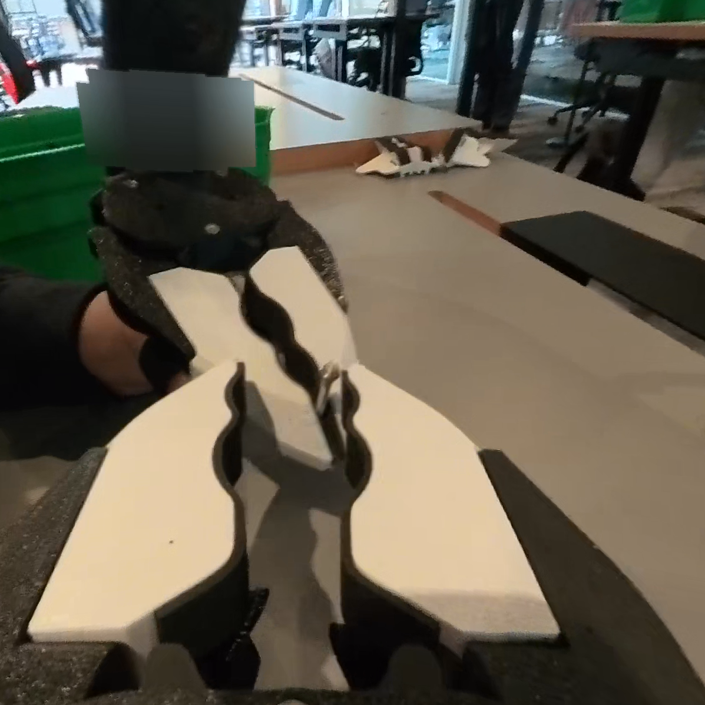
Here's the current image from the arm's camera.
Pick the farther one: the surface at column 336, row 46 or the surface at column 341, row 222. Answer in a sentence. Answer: That's the surface at column 336, row 46.
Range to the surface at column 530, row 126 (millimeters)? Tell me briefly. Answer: 4213 millimeters.
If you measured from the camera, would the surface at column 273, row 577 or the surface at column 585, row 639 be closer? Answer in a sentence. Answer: The surface at column 585, row 639 is in front.
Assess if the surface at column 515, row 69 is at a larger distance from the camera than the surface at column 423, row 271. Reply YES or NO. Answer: YES
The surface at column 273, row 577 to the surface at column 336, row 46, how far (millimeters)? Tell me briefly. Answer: Looks like 5014 millimeters.
